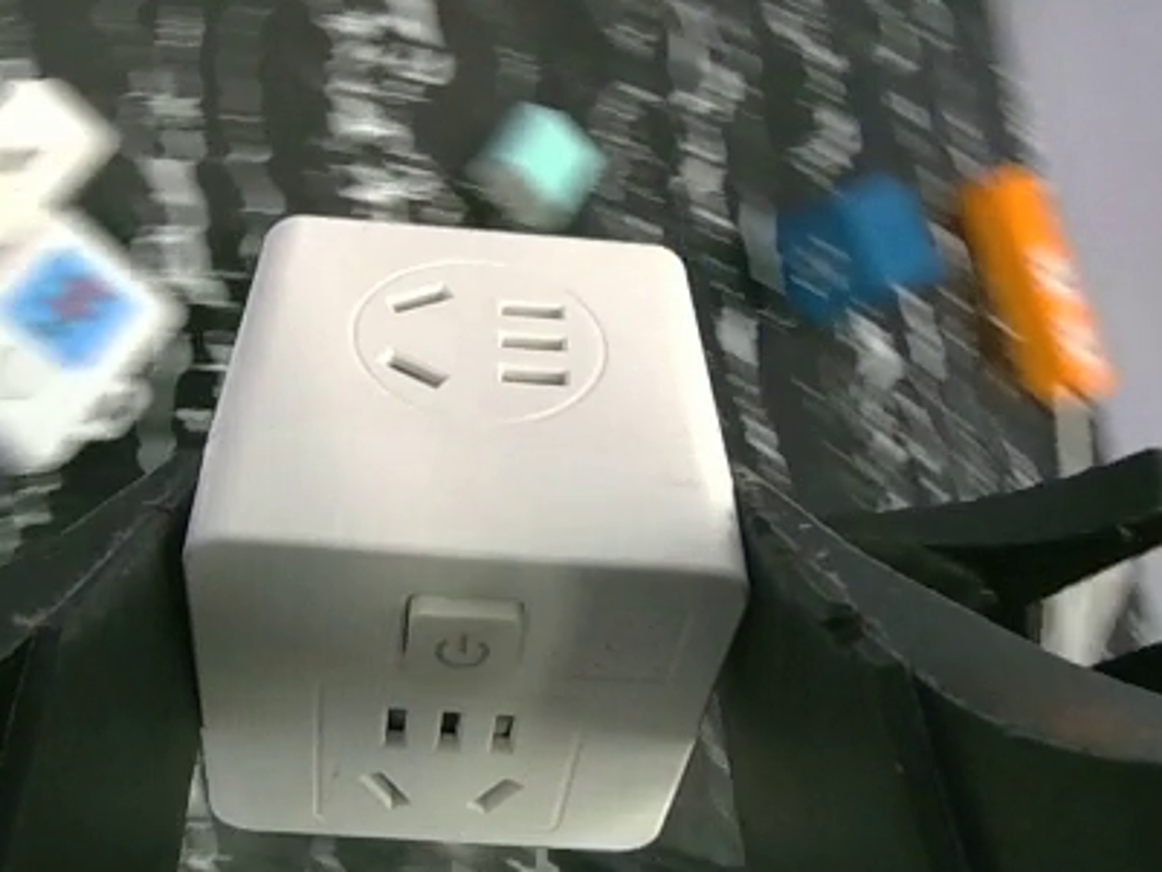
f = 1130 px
Reading the picture as a north-up map, is the white charger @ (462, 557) further north than the white cube socket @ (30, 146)? no
If a crop box centered on the white cube socket were slid until it was centered on the white charger, would it slide right or left? right
If the gripper were lined up over the white cube socket but meant to reach the white charger, which way should it shift in the image, right or left? right
Suppose a person claims the white cube socket is farther from the lens than the white charger. Is that person right or wrong? right
If the arm drove the camera straight at either of the white cube socket or the white charger at the same speed, which would leave less time to stop before impact? the white charger
Ranked by vertical place in the image, with rank 1 nearest the top edge, which of the white charger or the white cube socket has the lower-numbered rank? the white cube socket
